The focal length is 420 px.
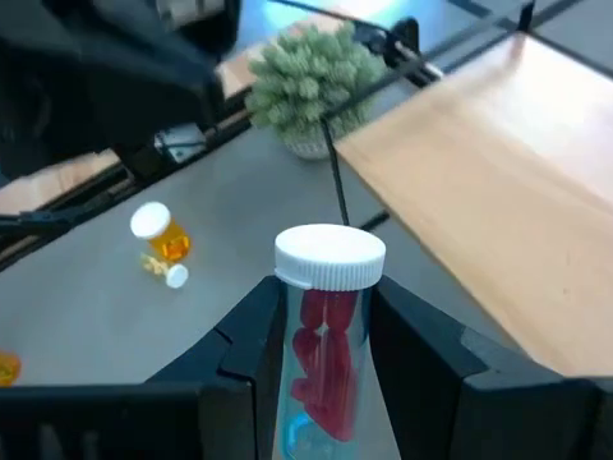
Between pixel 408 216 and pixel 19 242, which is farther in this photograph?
pixel 19 242

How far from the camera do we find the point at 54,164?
0.140 m

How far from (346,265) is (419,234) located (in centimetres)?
20.4

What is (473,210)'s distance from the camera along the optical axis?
0.283 m

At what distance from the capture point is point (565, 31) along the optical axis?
179.3 cm

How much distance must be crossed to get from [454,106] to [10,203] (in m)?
0.632

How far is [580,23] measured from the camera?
1796mm

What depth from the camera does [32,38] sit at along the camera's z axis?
0.110 metres

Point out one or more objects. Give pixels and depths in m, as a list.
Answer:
- shelf (553, 179): 0.282 m
- pink bottle (327, 335): 0.093 m

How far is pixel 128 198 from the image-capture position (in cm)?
57.5

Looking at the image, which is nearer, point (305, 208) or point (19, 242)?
point (305, 208)

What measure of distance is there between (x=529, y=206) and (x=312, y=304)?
23.5cm

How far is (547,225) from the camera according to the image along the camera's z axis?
10.45 inches

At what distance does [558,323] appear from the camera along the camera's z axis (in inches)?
9.19

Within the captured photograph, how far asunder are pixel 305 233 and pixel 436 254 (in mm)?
187

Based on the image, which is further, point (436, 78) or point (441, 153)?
point (436, 78)

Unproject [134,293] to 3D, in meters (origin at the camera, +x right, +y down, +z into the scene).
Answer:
(-0.204, 0.075, 0.487)

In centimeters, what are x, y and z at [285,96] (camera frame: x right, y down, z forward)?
(-2.3, -14.5, 45.3)
